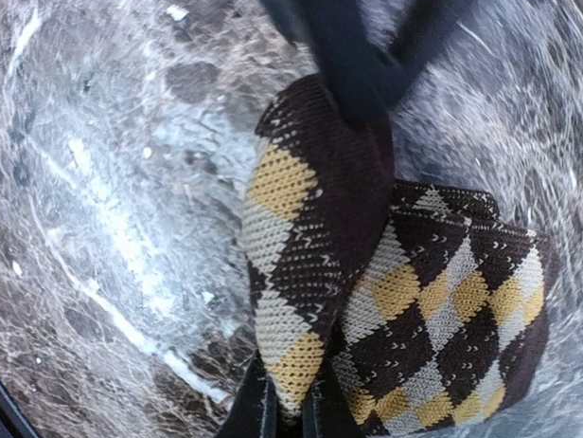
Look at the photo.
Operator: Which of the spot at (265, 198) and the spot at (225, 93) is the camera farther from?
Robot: the spot at (225, 93)
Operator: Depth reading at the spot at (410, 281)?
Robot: 3.4 inches
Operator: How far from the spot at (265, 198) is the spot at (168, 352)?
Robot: 2.4 inches
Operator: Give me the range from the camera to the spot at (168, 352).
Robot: 3.6 inches
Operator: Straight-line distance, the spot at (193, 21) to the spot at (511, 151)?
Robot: 5.1 inches
